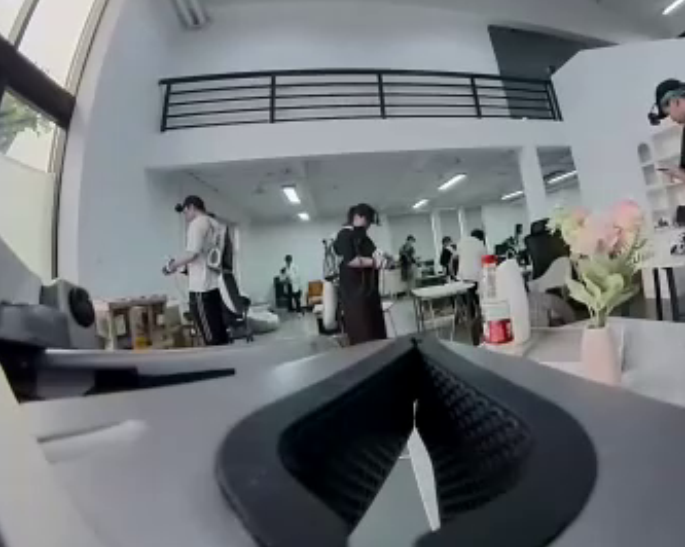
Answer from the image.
Distance of the surface at x=433, y=54 relative to the vase @ x=599, y=352?
Answer: about 4.92 m
What depth does the camera see the vase @ x=599, y=352 at?
Answer: about 0.33 m
Roughly how far is the surface at x=630, y=235 from the surface at x=395, y=149 in the actual scene?
Answer: about 3.70 m
Where along the depth axis is the surface at x=389, y=73, counting from the camera?
Answer: about 3.74 m
